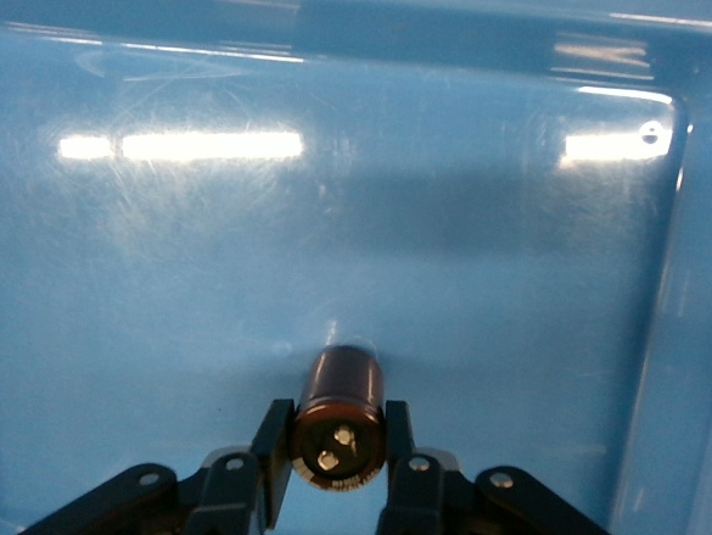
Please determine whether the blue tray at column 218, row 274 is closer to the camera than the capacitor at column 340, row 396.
No.
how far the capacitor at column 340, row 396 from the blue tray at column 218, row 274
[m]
About 0.070 m.
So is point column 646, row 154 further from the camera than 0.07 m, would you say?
Yes.
